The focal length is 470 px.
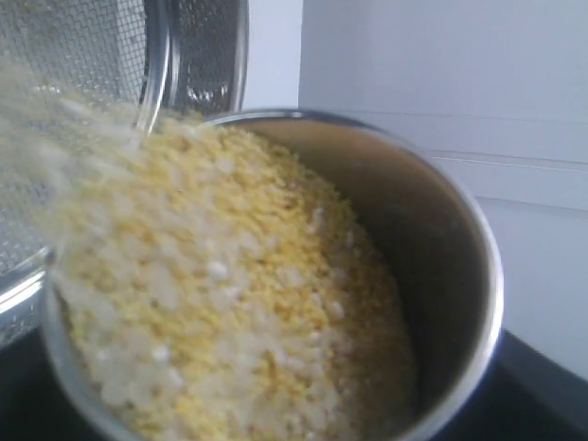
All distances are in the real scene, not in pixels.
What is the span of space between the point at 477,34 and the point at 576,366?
51.6 centimetres

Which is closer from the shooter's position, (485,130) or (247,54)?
(247,54)

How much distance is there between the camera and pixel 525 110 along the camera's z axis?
2.276 feet

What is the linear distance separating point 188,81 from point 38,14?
0.066 meters

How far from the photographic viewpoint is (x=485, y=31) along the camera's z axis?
689 mm

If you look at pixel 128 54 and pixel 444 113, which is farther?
pixel 444 113

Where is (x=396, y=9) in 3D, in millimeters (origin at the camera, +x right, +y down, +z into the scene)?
(162, -333, 732)

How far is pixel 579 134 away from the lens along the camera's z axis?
0.670 meters

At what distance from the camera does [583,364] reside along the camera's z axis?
2.310 ft

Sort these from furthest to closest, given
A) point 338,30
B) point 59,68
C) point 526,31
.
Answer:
point 338,30, point 526,31, point 59,68

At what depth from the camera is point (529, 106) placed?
690 millimetres

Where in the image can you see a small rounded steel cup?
(460,278)

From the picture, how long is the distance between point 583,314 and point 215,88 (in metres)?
0.696

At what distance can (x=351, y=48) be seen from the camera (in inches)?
30.63

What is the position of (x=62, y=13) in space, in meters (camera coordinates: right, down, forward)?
(-0.096, -0.086, 0.193)

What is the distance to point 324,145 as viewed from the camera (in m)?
0.106

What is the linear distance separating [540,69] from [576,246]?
263 mm

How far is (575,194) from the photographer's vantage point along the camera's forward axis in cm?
68.6
